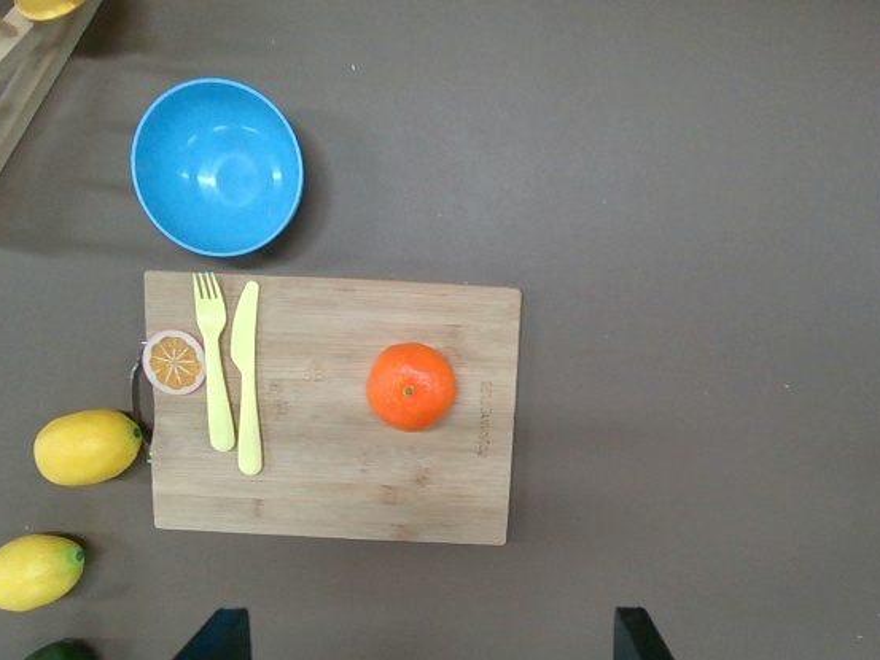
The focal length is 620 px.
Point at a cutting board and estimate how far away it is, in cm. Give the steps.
Position in the image: (333, 407)
Endpoints: (152, 399), (515, 417)
Span in the image = √((515 − 152)² + (417 − 399)²) = 363 px
True span ≈ 32.7 cm
Depth = focal length × true span ÷ span in the image = 620 × 32.7 ÷ 363 = 55.9 cm
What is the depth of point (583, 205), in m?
0.541
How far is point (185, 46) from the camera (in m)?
0.517
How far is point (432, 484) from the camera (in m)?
0.568
